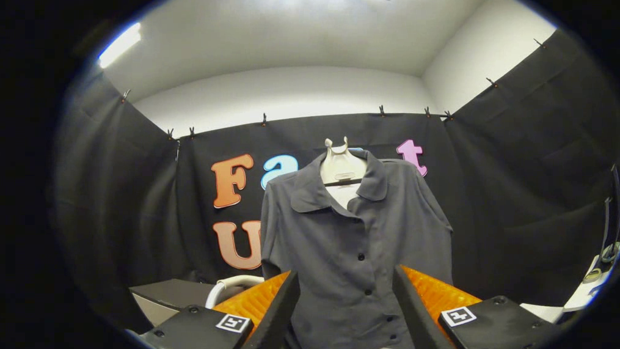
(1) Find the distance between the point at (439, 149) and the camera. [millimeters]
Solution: about 1181 millimetres
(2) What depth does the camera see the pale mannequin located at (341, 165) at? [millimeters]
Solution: about 514 millimetres
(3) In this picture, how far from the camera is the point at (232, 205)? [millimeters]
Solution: about 1131 millimetres
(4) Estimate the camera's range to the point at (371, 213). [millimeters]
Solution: about 427 millimetres
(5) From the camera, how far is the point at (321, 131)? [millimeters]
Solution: about 1304 millimetres
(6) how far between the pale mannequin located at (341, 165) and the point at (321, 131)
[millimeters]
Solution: about 846 millimetres
